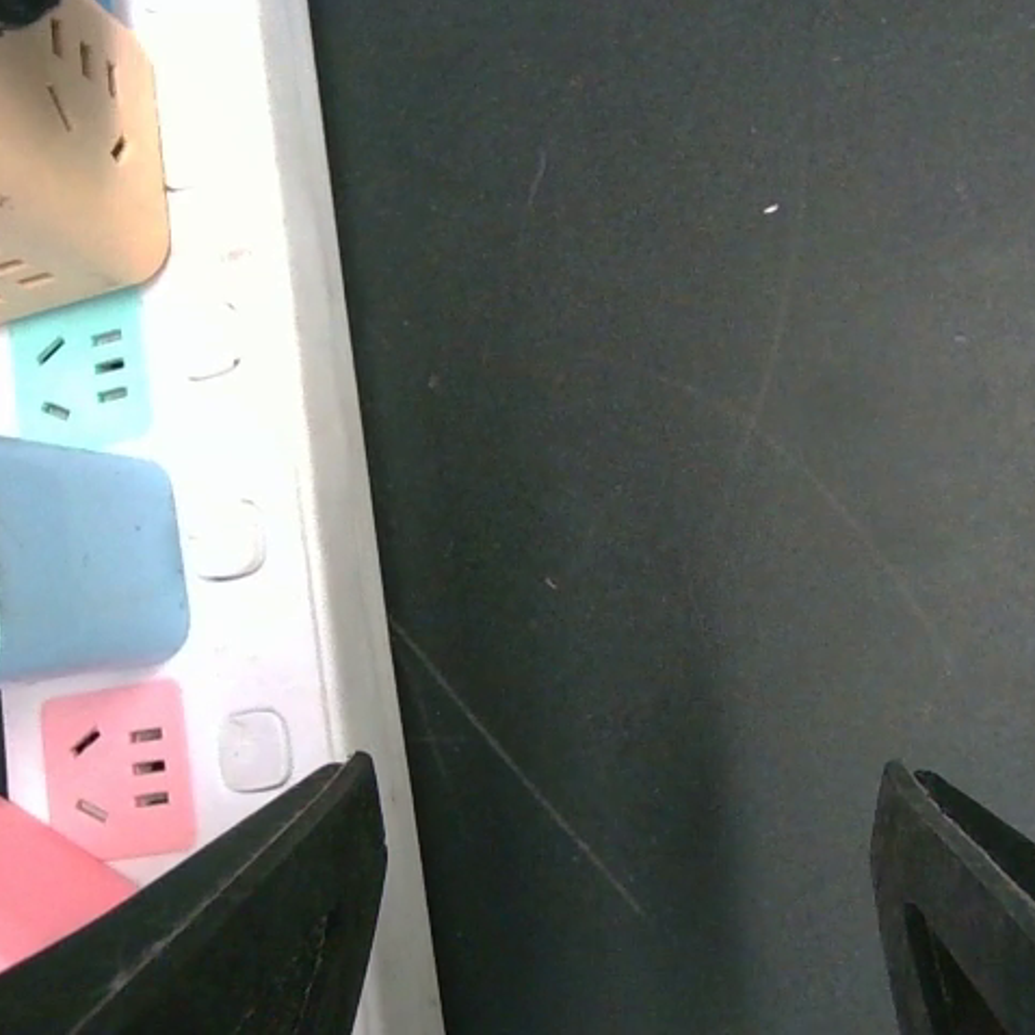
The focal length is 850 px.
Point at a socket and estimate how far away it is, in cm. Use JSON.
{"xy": [118, 780], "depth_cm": 16.7}
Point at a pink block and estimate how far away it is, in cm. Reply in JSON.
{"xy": [11, 888], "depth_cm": 14.3}
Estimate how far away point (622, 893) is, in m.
0.177
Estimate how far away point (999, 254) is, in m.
0.172
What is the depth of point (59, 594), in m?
0.138
